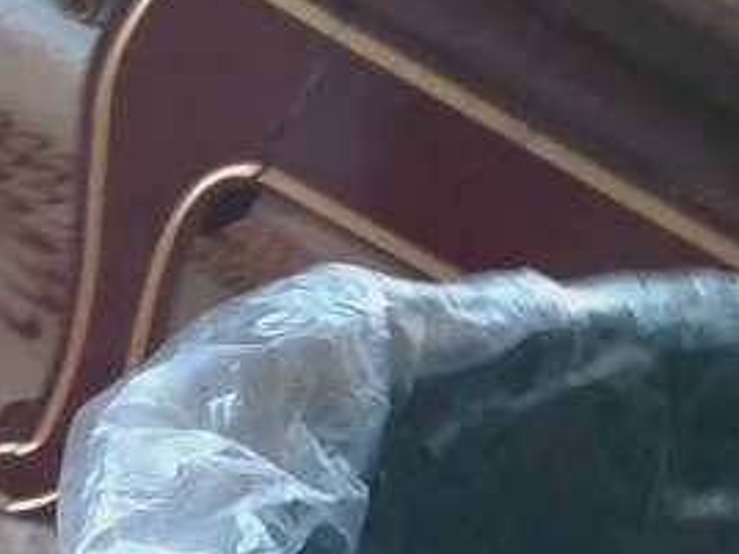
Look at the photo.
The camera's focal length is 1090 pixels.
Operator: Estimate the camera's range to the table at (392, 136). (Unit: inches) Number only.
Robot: 25.0
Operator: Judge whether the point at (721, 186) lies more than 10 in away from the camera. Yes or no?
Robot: yes
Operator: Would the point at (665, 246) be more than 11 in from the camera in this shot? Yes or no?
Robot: yes
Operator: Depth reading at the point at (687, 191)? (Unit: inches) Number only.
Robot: 25.1
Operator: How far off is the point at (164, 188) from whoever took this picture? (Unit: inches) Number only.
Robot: 25.7
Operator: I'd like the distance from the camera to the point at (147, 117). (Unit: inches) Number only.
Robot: 25.1
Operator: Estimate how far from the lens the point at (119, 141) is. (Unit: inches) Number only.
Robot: 25.4
